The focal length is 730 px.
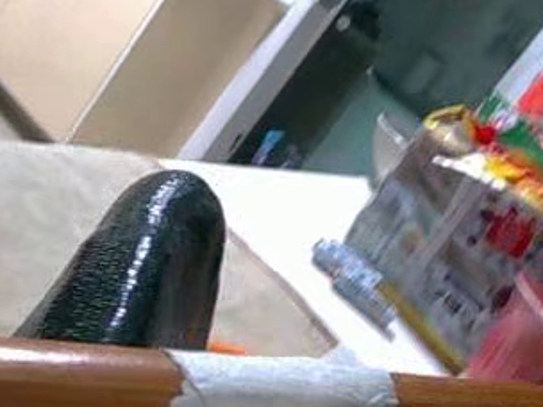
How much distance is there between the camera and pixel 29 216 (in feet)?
1.011

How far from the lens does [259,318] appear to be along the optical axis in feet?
1.194

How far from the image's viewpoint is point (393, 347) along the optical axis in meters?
0.448

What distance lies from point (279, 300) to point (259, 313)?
0.092ft

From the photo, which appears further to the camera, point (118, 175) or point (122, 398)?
point (118, 175)

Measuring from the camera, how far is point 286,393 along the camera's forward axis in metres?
0.063

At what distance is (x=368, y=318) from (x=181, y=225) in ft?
1.279

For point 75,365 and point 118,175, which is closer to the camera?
point 75,365

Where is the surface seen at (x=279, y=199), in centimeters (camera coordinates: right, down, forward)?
(0.7, -0.4, 54.4)

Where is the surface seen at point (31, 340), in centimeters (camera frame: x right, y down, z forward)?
(-1.9, 1.1, 6.0)

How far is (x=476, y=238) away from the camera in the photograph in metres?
0.479

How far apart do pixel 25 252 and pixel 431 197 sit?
0.989ft

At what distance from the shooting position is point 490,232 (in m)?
0.475

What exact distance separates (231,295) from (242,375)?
0.306 meters

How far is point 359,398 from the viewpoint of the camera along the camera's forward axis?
6.6cm

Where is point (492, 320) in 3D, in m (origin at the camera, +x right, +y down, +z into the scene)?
(0.143, 0.076, 0.464)

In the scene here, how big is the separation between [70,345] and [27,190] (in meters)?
0.280

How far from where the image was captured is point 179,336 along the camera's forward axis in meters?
0.080

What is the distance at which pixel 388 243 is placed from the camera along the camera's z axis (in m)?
0.519
